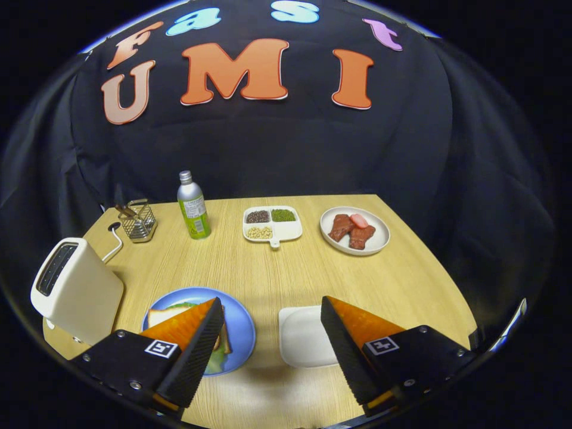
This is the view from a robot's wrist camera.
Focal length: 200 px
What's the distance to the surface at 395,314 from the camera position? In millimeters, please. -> 299mm.
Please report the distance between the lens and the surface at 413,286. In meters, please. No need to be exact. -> 0.36m.
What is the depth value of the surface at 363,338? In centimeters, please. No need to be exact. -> 8cm.
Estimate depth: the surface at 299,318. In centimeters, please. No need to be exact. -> 30cm.
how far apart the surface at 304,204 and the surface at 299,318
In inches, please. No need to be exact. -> 18in.
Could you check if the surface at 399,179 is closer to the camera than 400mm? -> No.
